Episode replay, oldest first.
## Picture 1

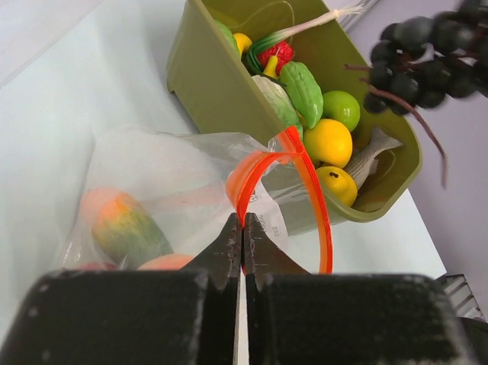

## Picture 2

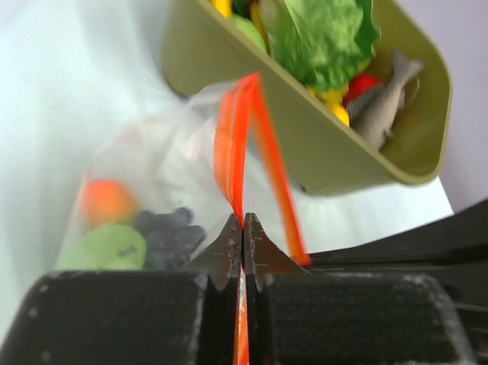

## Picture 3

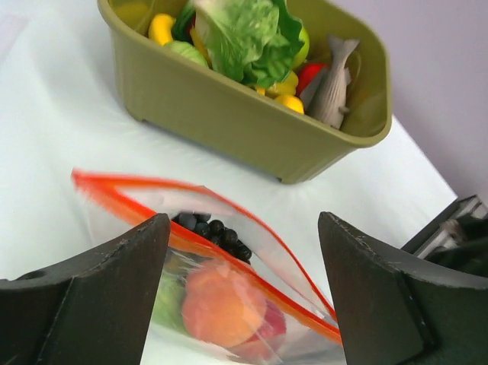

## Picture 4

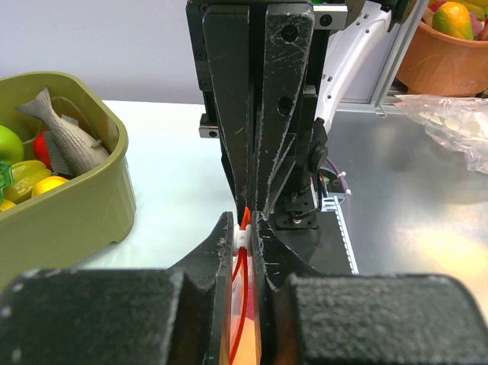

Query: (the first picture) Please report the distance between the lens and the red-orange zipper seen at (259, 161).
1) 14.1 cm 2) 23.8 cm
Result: 1
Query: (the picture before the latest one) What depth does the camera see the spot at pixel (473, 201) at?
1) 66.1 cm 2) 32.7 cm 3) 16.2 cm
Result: 1
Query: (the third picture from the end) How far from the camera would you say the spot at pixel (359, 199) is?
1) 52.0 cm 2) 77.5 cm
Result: 1
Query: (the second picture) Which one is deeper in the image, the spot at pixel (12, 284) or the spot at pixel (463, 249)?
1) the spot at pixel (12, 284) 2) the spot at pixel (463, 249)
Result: 1
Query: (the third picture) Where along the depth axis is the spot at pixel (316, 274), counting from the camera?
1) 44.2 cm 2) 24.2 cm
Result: 1
